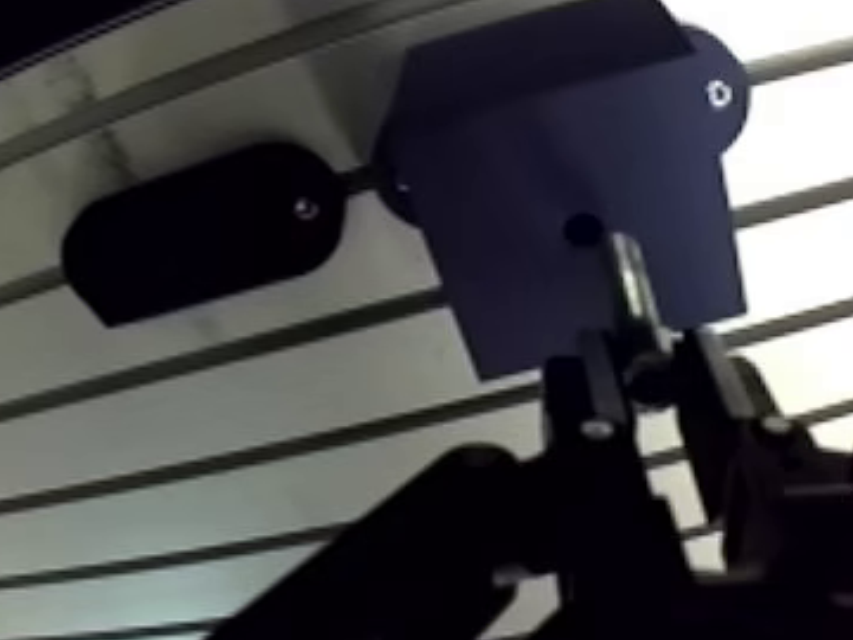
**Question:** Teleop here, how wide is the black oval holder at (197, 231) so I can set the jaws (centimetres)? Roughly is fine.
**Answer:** Around 5 centimetres, I'd say.

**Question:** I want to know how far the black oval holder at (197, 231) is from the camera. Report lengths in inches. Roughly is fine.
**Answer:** Approximately 11 inches.

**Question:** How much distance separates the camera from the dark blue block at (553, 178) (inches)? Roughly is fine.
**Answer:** Roughly 8 inches from the viewpoint.

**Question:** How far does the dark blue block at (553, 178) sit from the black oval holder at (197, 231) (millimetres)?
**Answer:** Around 130 millimetres.

